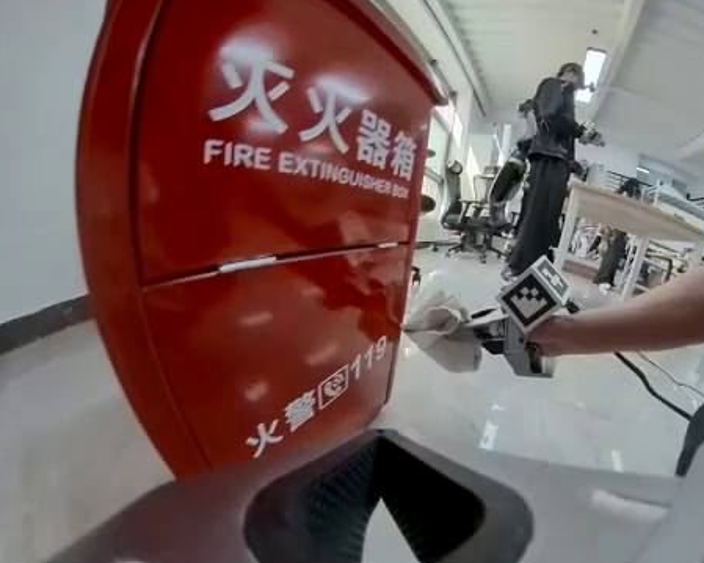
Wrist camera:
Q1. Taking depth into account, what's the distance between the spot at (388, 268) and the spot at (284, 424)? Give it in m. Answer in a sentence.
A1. A string stretched from the spot at (388, 268) to the spot at (284, 424) would measure 0.203 meters.

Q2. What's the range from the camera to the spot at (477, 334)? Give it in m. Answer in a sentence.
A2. The z-distance from the camera to the spot at (477, 334) is 0.324 meters.

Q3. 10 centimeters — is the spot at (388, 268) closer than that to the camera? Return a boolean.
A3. False

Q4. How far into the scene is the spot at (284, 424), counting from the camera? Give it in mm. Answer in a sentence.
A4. The camera is separated from the spot at (284, 424) by 194 millimeters.

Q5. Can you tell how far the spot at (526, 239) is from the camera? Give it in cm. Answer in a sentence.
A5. The camera sees the spot at (526, 239) at a depth of 128.4 centimeters.

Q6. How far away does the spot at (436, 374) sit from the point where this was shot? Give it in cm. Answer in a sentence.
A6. The camera is separated from the spot at (436, 374) by 52.3 centimeters.

